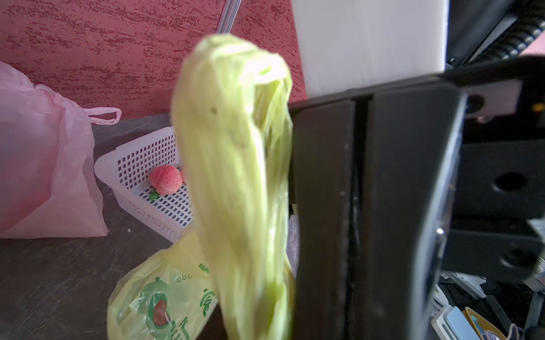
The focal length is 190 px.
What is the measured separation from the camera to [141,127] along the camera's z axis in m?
0.576

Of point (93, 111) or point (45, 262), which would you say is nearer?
point (45, 262)

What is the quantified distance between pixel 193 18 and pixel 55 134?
479mm

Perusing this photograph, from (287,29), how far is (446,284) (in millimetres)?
1418

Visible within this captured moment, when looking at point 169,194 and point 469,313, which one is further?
point 469,313

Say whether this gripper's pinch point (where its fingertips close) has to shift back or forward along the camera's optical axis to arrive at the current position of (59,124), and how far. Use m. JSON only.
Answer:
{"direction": "forward", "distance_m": 0.181}

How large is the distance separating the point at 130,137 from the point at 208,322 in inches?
23.92

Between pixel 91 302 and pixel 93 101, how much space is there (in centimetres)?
42.7

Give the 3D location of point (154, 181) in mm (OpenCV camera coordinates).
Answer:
(-259, 27, 427)

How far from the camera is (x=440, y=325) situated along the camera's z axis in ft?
1.959

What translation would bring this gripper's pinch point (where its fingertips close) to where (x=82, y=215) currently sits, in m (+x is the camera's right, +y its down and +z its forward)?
(-0.277, 0.014, 0.186)

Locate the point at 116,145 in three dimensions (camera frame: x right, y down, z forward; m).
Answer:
(-0.391, -0.055, 0.486)

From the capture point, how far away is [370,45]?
0.063m

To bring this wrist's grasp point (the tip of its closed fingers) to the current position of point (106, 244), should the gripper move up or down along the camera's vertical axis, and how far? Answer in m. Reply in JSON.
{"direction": "down", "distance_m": 0.075}

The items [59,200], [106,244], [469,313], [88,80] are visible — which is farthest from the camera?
[469,313]

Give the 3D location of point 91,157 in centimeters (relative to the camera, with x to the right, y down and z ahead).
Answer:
(-29.1, -1.6, 31.1)

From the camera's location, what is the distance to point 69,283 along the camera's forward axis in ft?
0.928

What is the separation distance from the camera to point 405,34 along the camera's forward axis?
0.060 metres

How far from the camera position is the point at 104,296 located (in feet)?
0.960

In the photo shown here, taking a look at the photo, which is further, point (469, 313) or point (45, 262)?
point (469, 313)

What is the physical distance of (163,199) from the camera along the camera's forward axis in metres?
0.451

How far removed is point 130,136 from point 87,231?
0.315 m

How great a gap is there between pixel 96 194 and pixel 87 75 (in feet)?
0.962

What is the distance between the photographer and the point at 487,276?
2.67 inches

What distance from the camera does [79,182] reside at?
0.277 m

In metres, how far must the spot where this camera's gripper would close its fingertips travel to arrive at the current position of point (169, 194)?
0.423

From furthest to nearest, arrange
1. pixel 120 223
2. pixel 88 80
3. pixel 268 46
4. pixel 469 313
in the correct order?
pixel 469 313 > pixel 268 46 > pixel 88 80 > pixel 120 223
